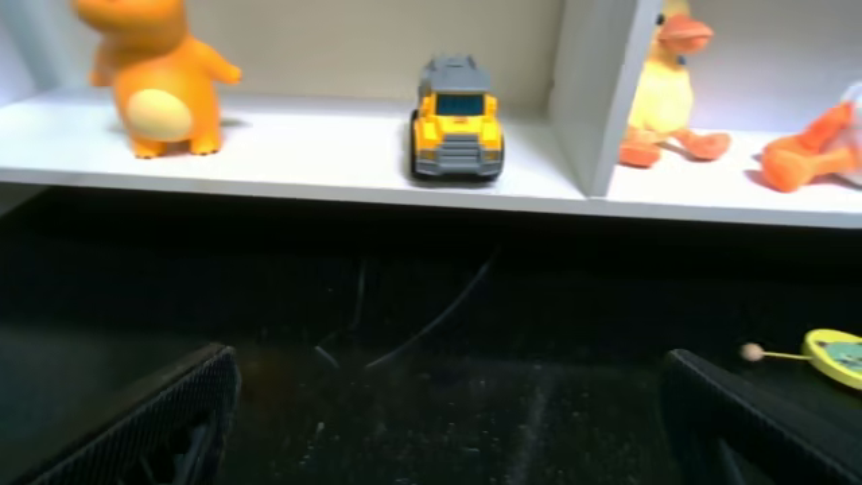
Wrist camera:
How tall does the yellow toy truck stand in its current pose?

6.9 cm

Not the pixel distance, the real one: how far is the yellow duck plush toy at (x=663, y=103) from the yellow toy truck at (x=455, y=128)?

17.7 cm

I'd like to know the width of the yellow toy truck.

5.5 cm

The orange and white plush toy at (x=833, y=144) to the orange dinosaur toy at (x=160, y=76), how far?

46.7 cm

